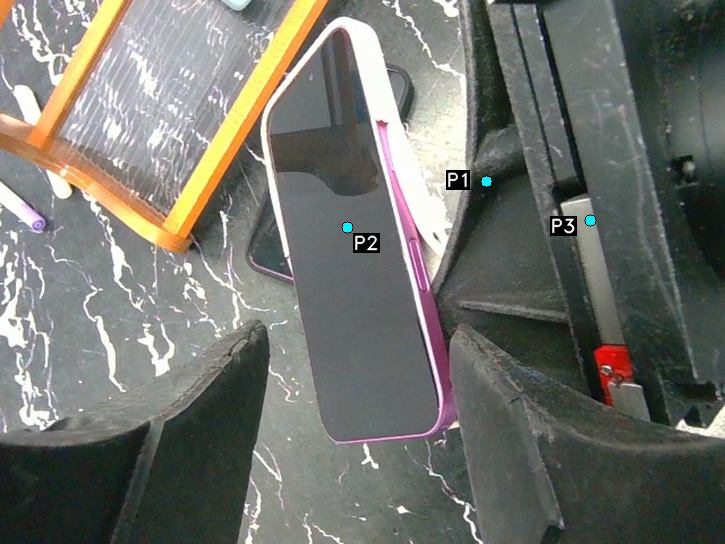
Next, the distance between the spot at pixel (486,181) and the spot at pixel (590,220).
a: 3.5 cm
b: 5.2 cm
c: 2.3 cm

a

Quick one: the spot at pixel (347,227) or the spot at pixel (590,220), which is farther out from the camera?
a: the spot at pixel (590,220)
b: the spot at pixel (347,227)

b

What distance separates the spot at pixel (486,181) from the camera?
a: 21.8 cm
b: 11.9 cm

b

